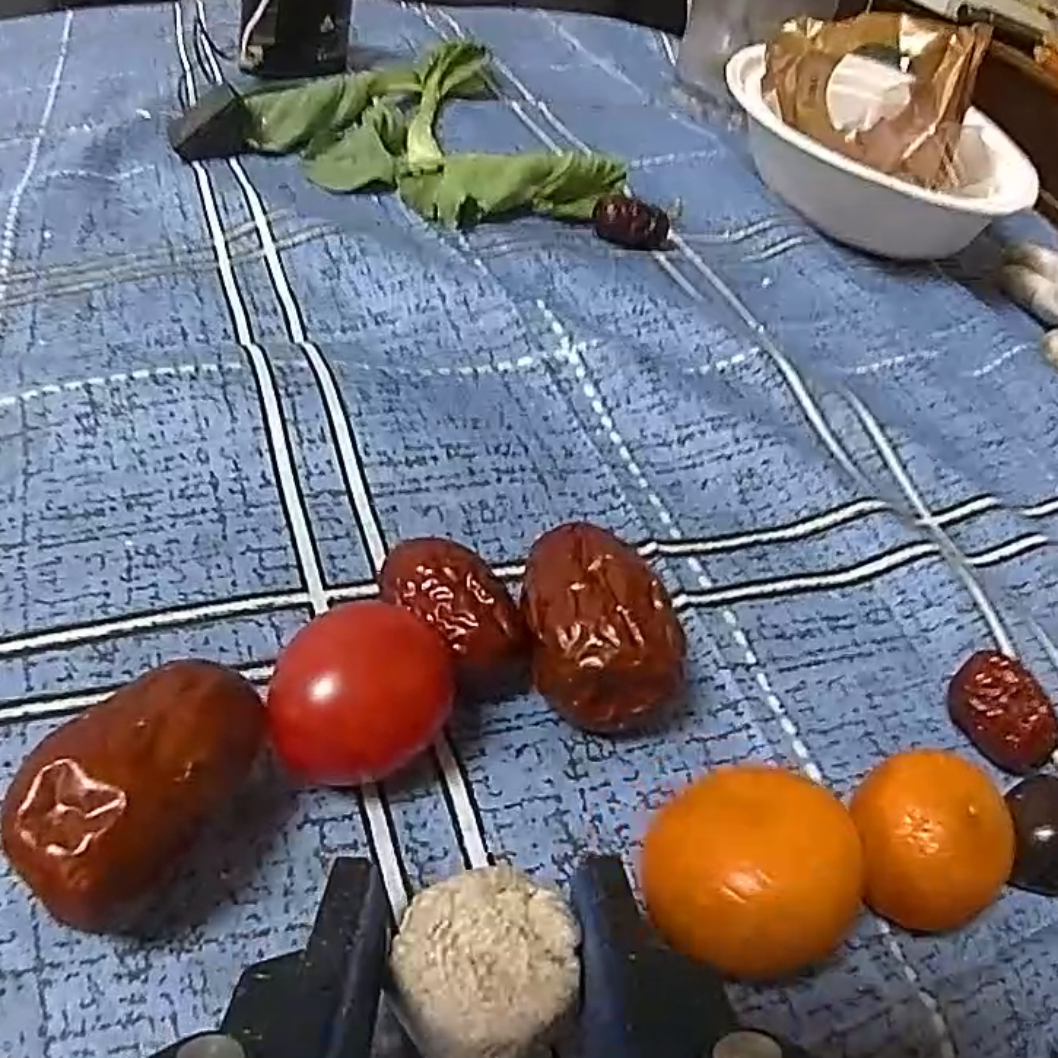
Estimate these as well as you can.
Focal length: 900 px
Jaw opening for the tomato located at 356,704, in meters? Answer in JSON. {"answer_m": 0.029}
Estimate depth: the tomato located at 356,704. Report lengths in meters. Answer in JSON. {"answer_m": 0.137}
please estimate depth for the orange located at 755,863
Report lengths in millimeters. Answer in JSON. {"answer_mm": 123}
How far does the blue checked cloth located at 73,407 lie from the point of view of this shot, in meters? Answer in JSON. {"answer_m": 0.192}
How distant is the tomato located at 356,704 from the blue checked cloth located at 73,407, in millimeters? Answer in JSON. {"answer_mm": 115}
